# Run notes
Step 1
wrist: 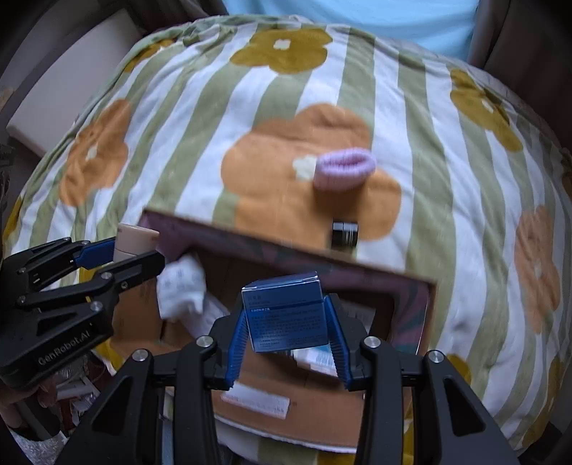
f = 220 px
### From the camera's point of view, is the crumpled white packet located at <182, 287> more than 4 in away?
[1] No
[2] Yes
[2] Yes

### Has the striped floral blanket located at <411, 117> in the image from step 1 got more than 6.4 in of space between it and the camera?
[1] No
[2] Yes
[2] Yes

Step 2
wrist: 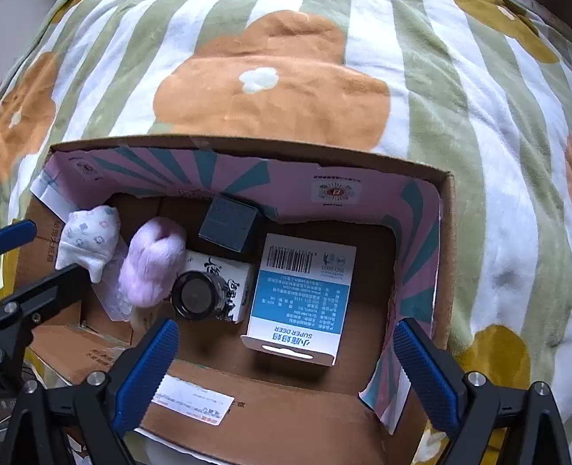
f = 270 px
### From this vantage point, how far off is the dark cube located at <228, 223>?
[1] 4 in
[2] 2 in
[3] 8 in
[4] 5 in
[3] 8 in

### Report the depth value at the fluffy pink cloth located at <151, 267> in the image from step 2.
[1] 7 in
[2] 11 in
[1] 7 in

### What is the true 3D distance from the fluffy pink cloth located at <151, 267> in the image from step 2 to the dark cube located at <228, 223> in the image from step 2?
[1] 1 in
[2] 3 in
[2] 3 in

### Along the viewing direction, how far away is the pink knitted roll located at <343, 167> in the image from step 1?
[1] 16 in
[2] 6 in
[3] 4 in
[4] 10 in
[4] 10 in

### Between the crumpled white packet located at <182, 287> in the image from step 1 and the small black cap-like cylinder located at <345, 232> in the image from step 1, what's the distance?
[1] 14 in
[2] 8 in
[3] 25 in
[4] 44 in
[2] 8 in

